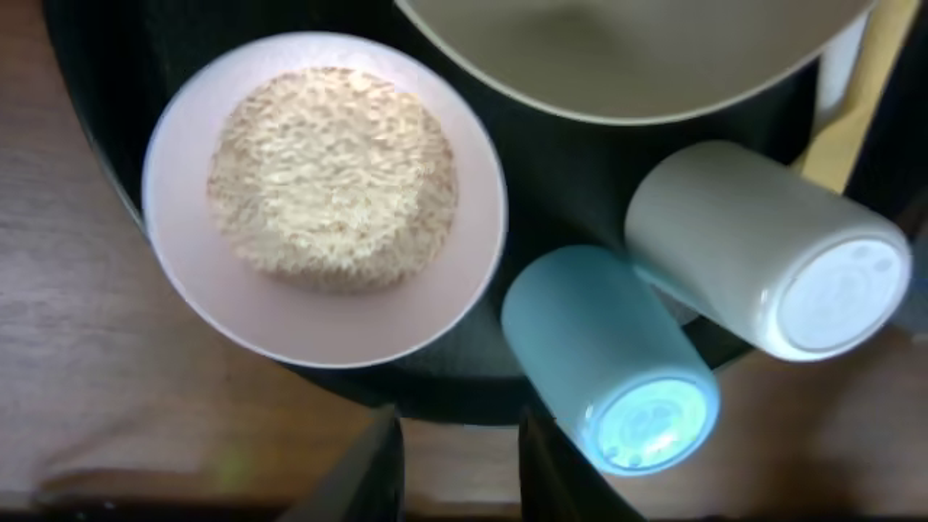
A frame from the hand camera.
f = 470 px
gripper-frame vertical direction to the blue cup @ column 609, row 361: down
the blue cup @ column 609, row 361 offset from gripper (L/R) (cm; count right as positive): 5.4
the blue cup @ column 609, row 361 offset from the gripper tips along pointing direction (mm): 70
